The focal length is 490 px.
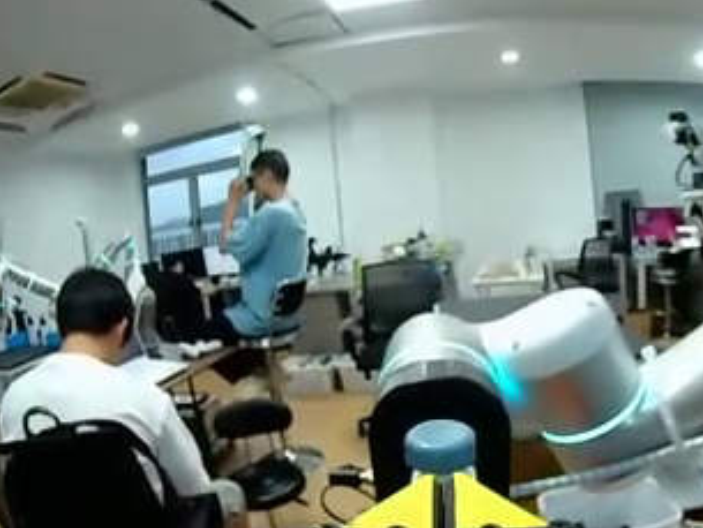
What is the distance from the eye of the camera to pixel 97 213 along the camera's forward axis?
5.350m

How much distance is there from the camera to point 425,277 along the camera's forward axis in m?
3.005

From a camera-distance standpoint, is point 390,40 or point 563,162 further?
point 563,162

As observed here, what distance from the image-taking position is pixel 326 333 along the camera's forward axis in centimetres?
381.5

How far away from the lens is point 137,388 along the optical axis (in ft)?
3.131

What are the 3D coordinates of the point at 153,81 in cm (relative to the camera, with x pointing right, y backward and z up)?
(-171.2, -368.7, 151.9)

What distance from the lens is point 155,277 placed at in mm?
4614

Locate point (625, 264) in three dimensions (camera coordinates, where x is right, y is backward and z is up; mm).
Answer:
(2567, -4102, 26)

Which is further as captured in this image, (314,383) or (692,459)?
(314,383)

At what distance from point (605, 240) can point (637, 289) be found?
22.27 inches

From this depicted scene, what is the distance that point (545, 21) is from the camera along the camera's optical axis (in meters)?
2.962

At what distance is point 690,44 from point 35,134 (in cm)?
590.5

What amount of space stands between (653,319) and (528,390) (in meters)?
4.325

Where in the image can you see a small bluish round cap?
[443,446]

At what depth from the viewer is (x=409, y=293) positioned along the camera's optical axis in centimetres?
293.3

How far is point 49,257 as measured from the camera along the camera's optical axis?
4514 mm

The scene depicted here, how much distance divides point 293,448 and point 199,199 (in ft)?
12.557

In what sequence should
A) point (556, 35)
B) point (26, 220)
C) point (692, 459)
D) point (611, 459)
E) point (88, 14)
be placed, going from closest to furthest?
point (611, 459) < point (692, 459) < point (88, 14) < point (556, 35) < point (26, 220)
